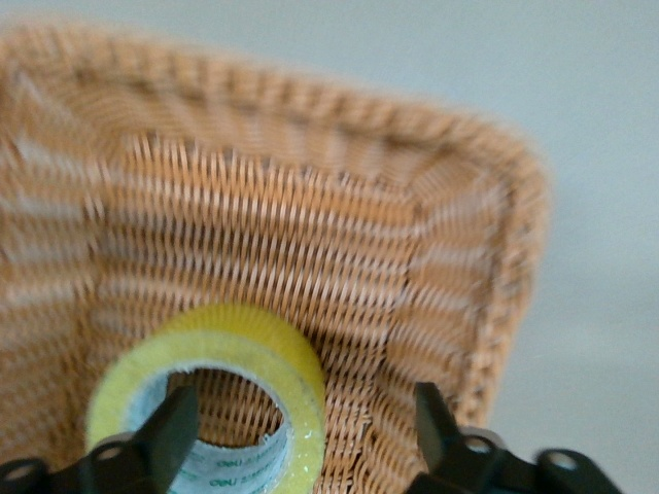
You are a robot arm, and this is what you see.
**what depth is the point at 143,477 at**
Approximately 9.1 centimeters.

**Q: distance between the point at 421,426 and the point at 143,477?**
About 8.9 centimeters apart.

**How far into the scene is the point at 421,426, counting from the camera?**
The depth is 13.8 centimeters.

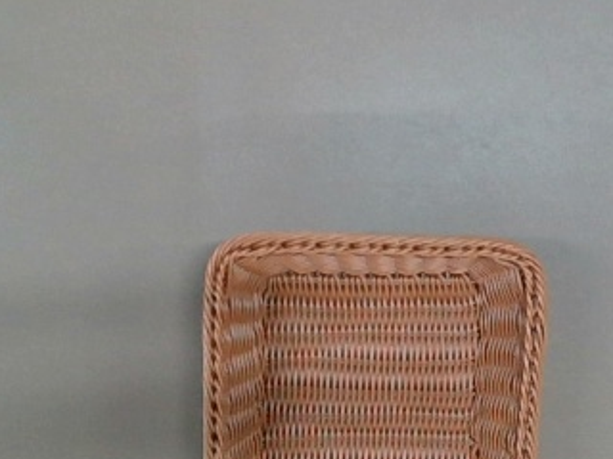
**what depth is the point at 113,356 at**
Approximately 60.2 centimeters.

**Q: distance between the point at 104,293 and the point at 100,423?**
About 10.6 centimeters apart.

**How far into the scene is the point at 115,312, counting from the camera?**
The depth is 60.0 centimeters.

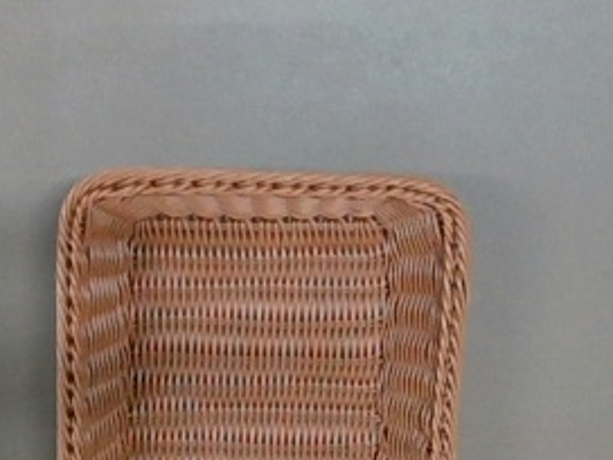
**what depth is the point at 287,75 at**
Approximately 56.4 centimeters.

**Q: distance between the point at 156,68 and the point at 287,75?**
About 8.4 centimeters apart.

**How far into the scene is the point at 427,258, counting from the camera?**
The depth is 54.3 centimeters.

